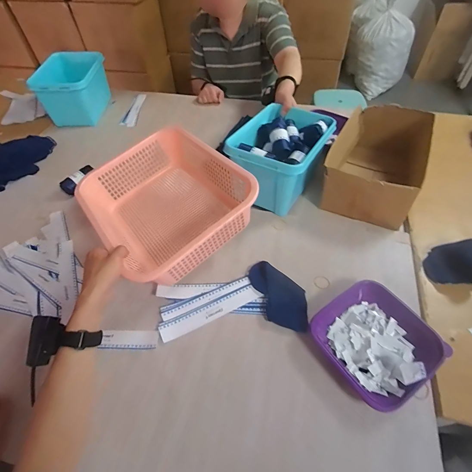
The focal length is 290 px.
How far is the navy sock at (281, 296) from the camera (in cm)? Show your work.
Edge pixels: (264, 261), (298, 332)
Actual span ≈ 16.1 cm
Apparent span = sqrt((298 - 264)^2 + (332 - 261)^2) = 79 px
Distance from the camera = focal length * actual span / apparent span = 290 * 16.1 / 79 = 59.1 cm
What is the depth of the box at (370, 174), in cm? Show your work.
Edge pixels: (389, 105), (362, 221)
Actual span ≈ 32.0 cm
Apparent span = sqrt((389 - 362)^2 + (221 - 105)^2) = 119 px
Distance from the camera = focal length * actual span / apparent span = 290 * 32.0 / 119 = 78.0 cm
